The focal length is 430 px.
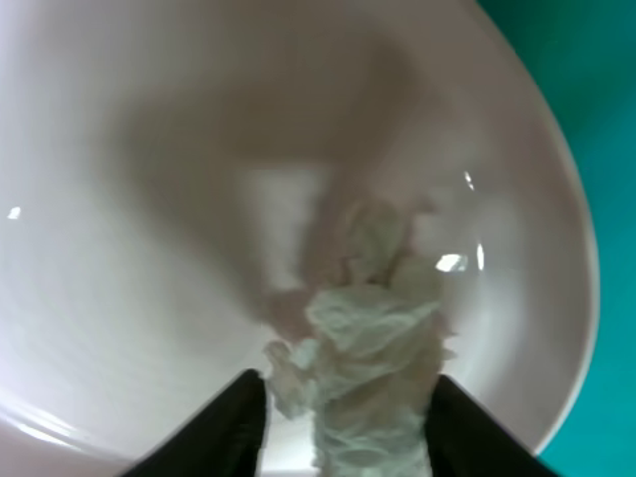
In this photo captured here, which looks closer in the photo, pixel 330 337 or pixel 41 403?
pixel 330 337

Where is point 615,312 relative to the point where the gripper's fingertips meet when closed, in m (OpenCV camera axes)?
(0.064, -0.017, 0.001)

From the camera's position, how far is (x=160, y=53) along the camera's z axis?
0.073 meters

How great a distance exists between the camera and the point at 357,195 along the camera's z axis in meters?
0.077

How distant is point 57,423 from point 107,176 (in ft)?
0.299

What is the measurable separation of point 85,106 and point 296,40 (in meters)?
0.041

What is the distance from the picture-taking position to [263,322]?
0.318ft

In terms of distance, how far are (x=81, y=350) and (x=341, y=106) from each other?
93 millimetres

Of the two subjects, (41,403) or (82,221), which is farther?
(41,403)

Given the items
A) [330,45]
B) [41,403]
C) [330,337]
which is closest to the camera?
[330,45]

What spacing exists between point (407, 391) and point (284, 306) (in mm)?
31

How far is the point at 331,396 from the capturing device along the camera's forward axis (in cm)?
9.0

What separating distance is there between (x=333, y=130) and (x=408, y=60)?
0.056ft

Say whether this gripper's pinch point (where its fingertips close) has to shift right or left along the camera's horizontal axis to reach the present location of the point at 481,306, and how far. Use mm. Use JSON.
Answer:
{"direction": "right", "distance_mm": 28}

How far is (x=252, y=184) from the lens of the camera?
8.2 centimetres

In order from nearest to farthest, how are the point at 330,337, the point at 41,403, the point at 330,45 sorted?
the point at 330,45 → the point at 330,337 → the point at 41,403

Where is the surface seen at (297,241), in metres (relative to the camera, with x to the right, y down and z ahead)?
(-0.004, 0.001, 0.085)

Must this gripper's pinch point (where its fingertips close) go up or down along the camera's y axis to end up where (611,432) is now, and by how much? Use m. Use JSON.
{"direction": "down", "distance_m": 0.023}

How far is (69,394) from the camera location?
0.126 meters

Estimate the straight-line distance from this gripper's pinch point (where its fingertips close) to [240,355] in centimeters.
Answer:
2.6

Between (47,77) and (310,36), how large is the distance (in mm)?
47

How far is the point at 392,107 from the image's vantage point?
6.9 centimetres

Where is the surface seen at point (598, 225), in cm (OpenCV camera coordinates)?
(5.8, -0.3, 8.4)

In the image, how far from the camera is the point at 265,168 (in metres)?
0.080

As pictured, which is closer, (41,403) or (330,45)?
(330,45)

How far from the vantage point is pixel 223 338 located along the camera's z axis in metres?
0.101

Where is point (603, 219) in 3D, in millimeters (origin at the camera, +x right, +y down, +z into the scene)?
(58, -4, 83)
